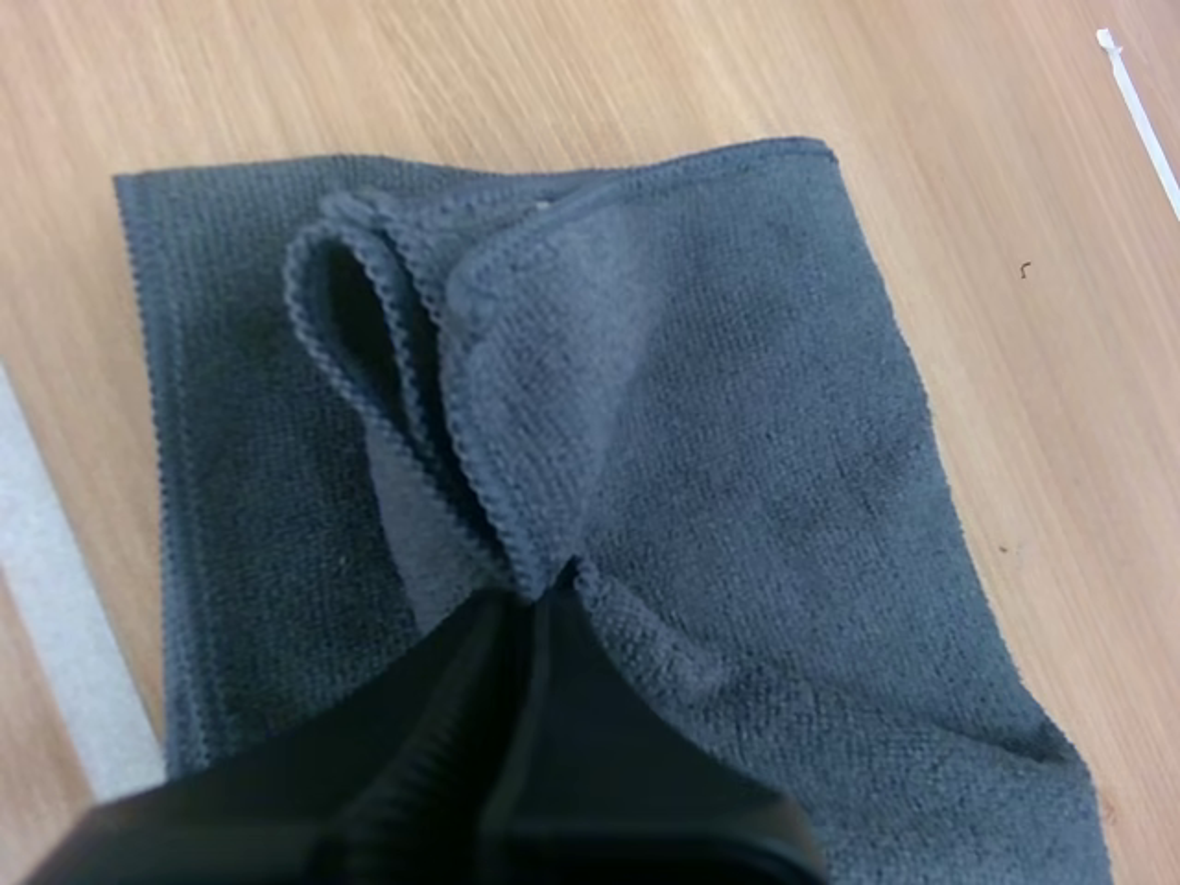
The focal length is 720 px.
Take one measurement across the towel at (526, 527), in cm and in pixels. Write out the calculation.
Physical size: about 18.3 cm
Edges: (162, 542), (952, 510)
Size in pixels = sqrt((952 - 162)^2 + (542 - 510)^2) = 791 px
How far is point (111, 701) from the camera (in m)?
0.13
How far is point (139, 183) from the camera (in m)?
0.14
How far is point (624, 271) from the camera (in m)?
0.15
